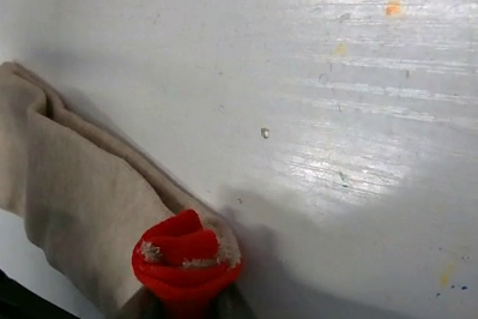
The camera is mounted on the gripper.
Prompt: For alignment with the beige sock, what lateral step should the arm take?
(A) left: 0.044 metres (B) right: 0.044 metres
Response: A

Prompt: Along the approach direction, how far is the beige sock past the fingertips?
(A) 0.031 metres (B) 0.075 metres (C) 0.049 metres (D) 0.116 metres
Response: C

